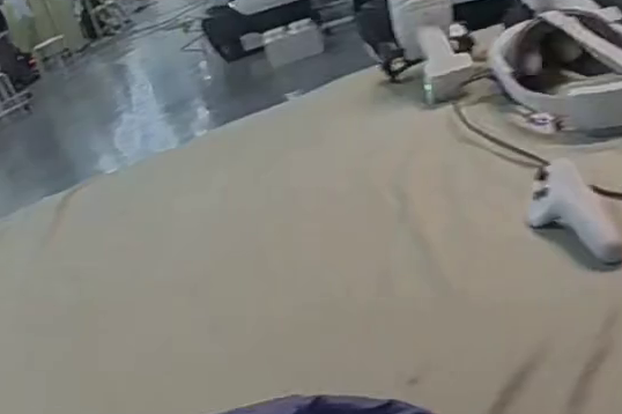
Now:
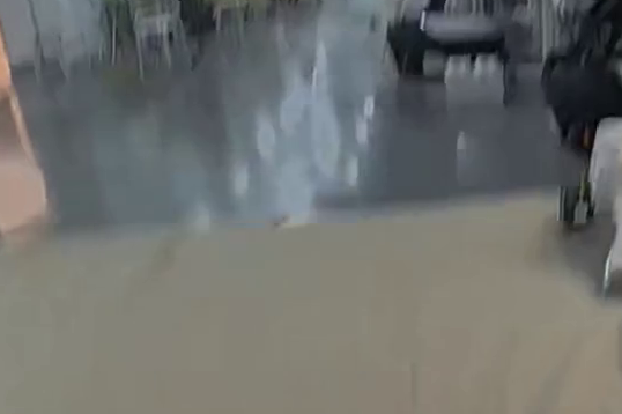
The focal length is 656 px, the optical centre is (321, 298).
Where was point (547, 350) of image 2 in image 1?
[394, 147]
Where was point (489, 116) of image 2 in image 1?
[313, 65]
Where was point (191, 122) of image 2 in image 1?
[36, 169]
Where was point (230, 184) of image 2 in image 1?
hidden
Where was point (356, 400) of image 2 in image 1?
[254, 221]
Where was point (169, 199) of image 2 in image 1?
hidden
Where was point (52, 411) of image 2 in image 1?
[6, 324]
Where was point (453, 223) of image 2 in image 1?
[297, 108]
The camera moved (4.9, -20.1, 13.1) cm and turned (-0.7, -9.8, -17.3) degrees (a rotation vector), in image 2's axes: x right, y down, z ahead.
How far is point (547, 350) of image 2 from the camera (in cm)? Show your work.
Match in image 1: (394, 147)
Lens distortion: too large to triangulate
Depth ≈ 66.4 cm
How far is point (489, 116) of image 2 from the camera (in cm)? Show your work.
Match in image 1: (313, 65)
Lens distortion: too large to triangulate
Depth ≈ 309.8 cm
